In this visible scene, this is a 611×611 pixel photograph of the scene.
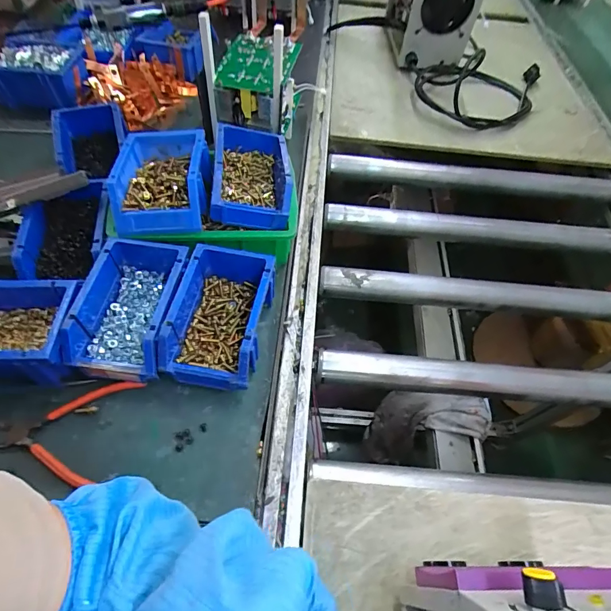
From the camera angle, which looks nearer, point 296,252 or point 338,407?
point 296,252

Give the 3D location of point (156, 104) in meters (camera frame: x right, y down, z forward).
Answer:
(-0.297, -0.401, 0.767)

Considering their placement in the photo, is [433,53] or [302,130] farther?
[433,53]

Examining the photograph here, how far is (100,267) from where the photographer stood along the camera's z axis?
46.3cm

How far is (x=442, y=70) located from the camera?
0.899 metres

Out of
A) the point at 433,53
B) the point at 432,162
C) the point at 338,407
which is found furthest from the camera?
the point at 338,407

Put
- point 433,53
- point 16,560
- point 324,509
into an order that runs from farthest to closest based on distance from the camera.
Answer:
point 433,53 > point 324,509 > point 16,560

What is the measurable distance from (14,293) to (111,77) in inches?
21.33

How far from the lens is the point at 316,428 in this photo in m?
1.070

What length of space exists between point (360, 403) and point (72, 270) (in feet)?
2.722

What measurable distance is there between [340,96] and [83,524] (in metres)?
0.900

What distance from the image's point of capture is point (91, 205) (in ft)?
1.795

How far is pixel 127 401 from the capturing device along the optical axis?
43.6 centimetres

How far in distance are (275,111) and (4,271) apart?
0.433m

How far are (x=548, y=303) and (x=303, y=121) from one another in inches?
21.54

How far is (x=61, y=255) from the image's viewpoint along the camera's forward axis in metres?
0.495

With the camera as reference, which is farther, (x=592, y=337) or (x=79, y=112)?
(x=592, y=337)

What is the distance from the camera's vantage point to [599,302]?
61.2cm

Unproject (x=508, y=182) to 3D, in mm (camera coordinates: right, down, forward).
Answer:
(422, -256, 801)

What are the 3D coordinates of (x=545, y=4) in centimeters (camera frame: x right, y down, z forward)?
(77.5, -97.2, 124.5)

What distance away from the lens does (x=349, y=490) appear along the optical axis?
41.8cm

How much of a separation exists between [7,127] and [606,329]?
5.171 feet

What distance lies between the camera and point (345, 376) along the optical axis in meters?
0.526
